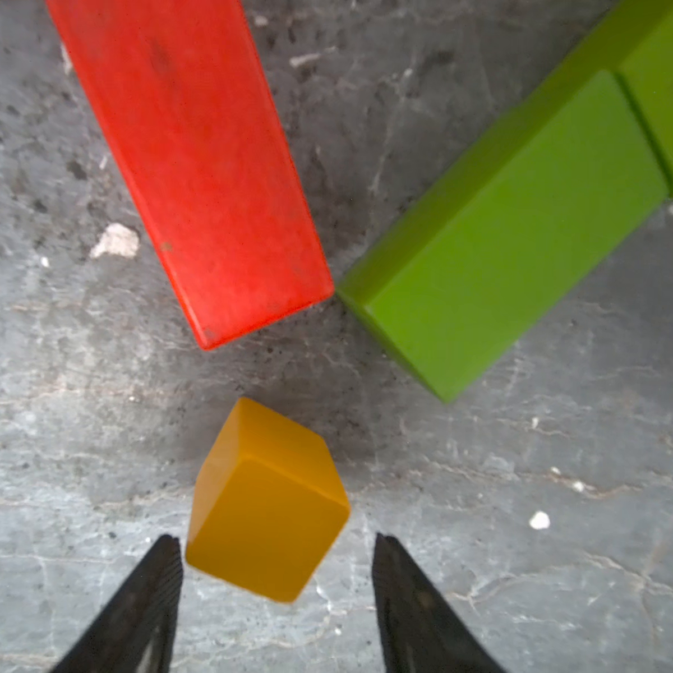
### What offset, measured in the gripper's frame, separates the fingertips from the red block at pixel [165, 61]?
Left by 0.020 m, up by 0.098 m and forward by 0.011 m

### Determine the vertical component, in the gripper camera image, of the orange-yellow cube at pixel [270, 512]'s offset from the gripper's pointing line.
Up by 0.018 m

### So how far away from us is the orange-yellow cube at pixel [270, 512] in this picture?
~0.083 m

### How far should you strafe to line up with the orange-yellow cube at pixel [270, 512]?
Left by 0.004 m

